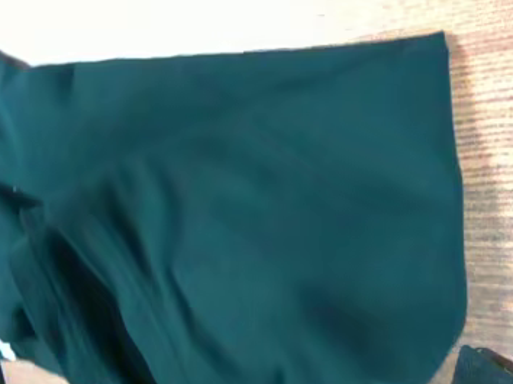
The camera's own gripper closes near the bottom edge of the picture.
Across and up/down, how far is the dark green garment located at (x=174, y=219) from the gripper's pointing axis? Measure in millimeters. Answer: 32 mm left; 33 mm down
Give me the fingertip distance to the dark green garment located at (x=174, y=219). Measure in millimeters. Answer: 136 mm
